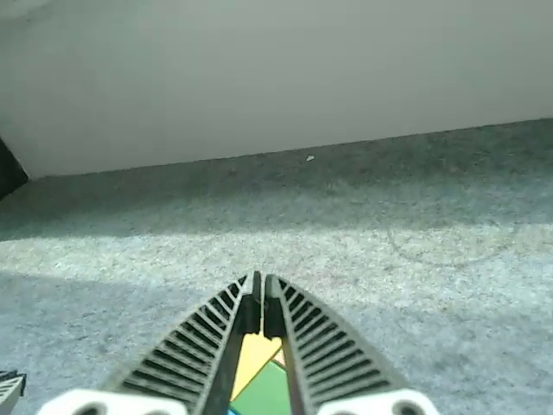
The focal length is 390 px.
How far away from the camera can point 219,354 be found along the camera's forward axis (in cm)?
8.9

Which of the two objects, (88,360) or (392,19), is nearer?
(88,360)

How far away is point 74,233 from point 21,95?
26.8cm

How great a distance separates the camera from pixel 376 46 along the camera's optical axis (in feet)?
1.299

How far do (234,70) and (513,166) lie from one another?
309 mm

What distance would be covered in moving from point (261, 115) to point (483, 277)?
32.1 cm

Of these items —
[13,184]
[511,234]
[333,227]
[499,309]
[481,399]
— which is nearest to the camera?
[481,399]

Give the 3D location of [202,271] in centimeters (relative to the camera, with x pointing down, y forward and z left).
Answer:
(5.5, 33.9, 7.2)

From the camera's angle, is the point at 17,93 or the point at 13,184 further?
the point at 13,184

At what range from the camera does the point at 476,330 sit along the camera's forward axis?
22.2cm

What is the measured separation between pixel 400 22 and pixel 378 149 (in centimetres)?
12.6

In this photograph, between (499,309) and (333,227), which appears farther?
(333,227)

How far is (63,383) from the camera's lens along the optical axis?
0.276m

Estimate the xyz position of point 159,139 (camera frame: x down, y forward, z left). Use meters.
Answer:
(-0.097, 0.555, 0.178)

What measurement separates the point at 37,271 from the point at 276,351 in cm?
32.0

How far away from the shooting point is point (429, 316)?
0.238 meters

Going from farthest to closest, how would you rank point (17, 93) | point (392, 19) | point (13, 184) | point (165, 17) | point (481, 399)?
1. point (13, 184)
2. point (17, 93)
3. point (165, 17)
4. point (392, 19)
5. point (481, 399)

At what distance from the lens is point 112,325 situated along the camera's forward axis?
0.313 metres

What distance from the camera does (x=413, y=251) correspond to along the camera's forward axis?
28.8 cm

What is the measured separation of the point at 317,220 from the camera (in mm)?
354

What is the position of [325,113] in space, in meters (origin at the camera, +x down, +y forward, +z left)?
(-0.110, 0.456, -0.047)

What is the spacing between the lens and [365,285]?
27.3 centimetres

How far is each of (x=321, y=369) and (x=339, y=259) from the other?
8.66 inches
